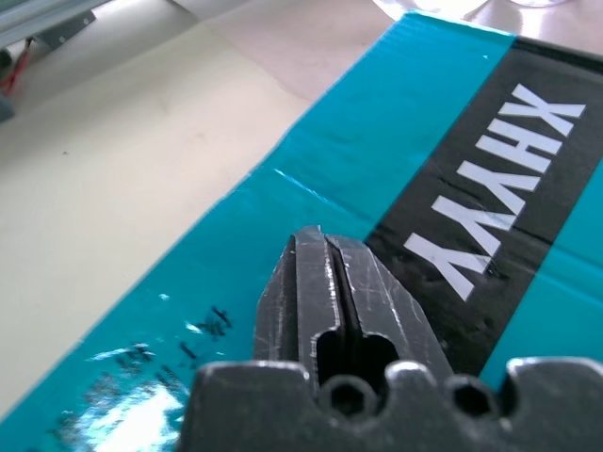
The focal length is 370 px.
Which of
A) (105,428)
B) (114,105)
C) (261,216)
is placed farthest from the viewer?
(114,105)

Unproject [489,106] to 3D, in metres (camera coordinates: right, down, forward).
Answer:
(0.073, -0.045, 0.141)

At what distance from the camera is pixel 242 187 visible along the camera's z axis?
0.132 meters

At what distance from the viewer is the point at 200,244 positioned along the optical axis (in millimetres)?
120

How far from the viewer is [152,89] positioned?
303 mm

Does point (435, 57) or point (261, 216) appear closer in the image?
point (261, 216)

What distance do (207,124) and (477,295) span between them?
0.221 metres

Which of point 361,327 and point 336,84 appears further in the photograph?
point 336,84

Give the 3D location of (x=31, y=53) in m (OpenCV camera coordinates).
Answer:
(-0.266, -0.170, 0.366)

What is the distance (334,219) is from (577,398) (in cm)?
8.3

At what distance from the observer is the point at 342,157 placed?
136 mm

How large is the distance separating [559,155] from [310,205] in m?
0.087

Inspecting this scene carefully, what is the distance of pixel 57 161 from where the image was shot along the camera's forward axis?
0.267 m

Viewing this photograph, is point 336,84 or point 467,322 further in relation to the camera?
point 336,84

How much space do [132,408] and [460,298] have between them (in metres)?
0.092

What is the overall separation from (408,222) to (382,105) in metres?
0.056

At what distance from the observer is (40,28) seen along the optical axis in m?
0.291

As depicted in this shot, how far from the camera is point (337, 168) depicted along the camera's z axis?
0.439 ft

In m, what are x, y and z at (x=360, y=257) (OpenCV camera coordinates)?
(0.013, 0.007, 0.077)

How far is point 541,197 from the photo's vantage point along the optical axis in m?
0.118

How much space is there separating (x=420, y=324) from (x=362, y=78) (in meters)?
0.122

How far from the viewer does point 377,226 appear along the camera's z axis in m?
0.119

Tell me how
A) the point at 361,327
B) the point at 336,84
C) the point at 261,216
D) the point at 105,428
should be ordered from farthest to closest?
1. the point at 336,84
2. the point at 261,216
3. the point at 105,428
4. the point at 361,327
